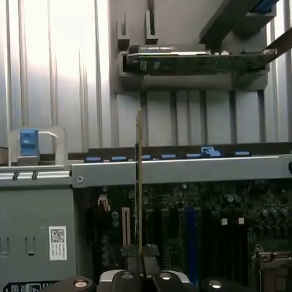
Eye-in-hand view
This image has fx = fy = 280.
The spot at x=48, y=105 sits 36.6 centimetres from the camera.
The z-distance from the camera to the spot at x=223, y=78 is 39.1 centimetres.
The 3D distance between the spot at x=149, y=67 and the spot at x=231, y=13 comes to 10.1 centimetres.
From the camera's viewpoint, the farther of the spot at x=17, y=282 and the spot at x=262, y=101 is the spot at x=262, y=101.
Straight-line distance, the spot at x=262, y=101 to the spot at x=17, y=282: 36.1 centimetres.
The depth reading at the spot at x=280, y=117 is 40.0 centimetres.
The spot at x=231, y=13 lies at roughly 30.9 centimetres from the camera.
